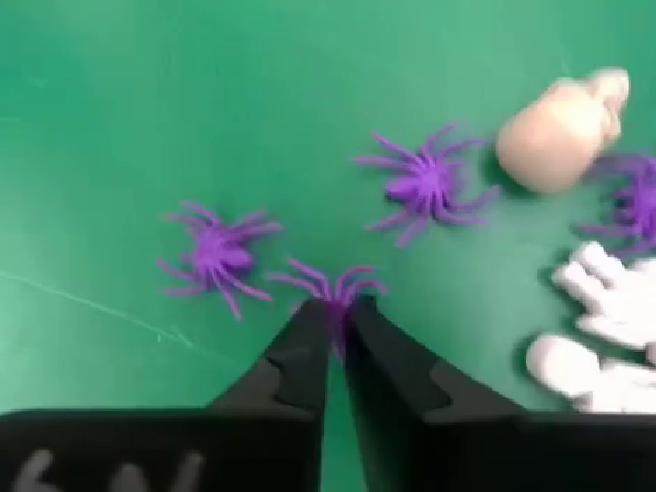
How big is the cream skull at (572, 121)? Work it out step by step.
Physical size ≈ 3.2 cm
Endpoints: (515, 179), (624, 70)
Apparent size = √((624 − 515)² + (179 − 70)²) = 154 px
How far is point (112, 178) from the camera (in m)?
0.112
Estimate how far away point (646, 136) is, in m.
0.094
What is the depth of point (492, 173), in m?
0.098
